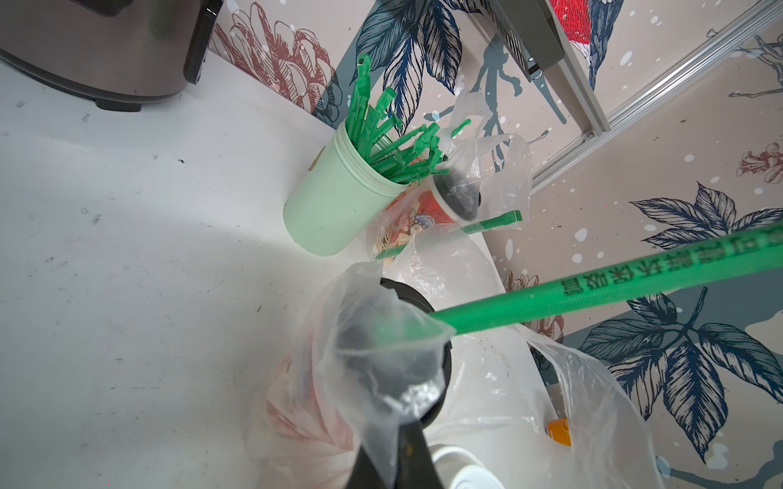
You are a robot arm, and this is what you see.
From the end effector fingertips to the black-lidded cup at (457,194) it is 309 mm.
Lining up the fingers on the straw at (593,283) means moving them 70 mm to the right and 32 mm up.
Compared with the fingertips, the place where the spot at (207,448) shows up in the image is lower.
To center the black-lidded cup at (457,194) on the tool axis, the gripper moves 91 mm to the right and 29 mm down.
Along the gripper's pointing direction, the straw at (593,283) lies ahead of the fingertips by 16 mm.
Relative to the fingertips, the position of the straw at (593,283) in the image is higher.
